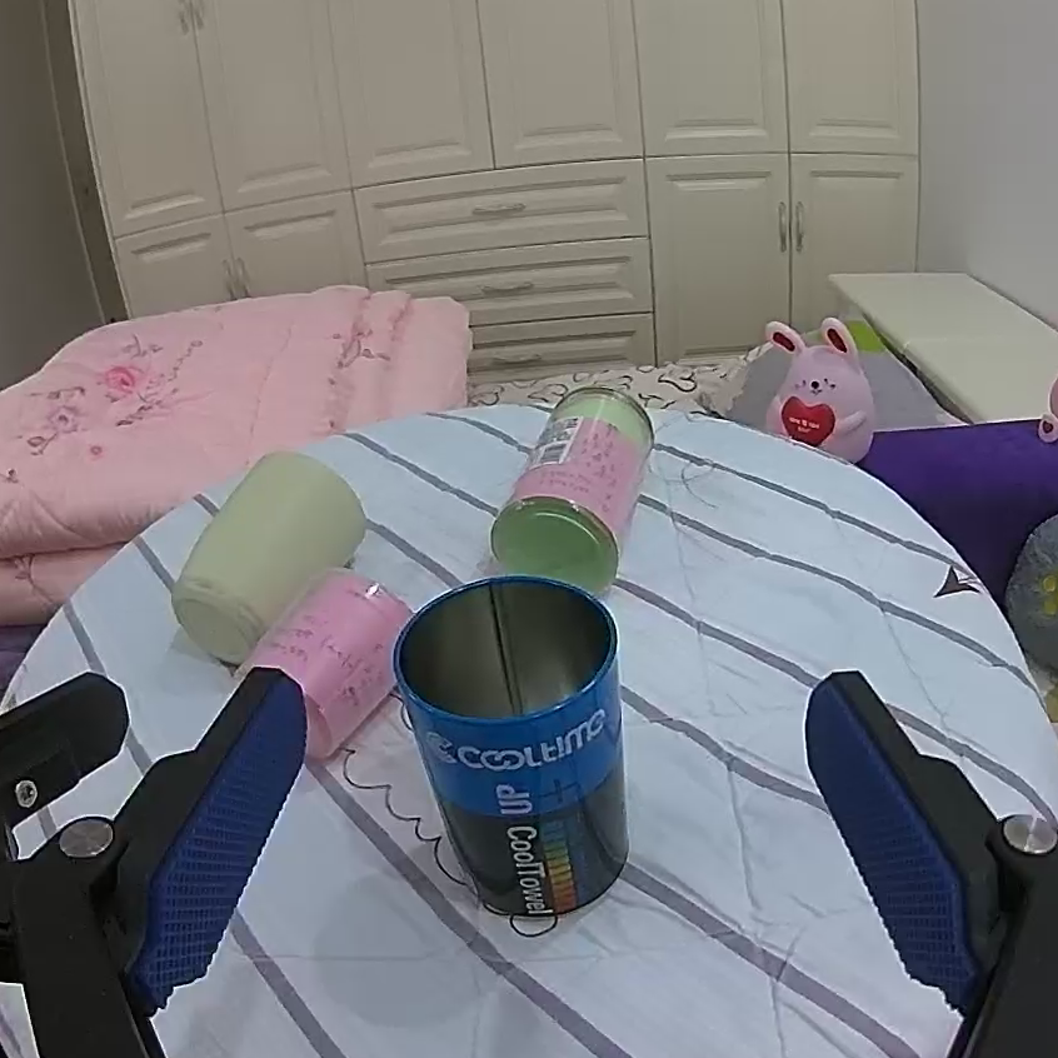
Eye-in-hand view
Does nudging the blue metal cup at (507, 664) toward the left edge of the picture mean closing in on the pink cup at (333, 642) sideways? yes
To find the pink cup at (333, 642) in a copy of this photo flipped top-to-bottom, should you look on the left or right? left
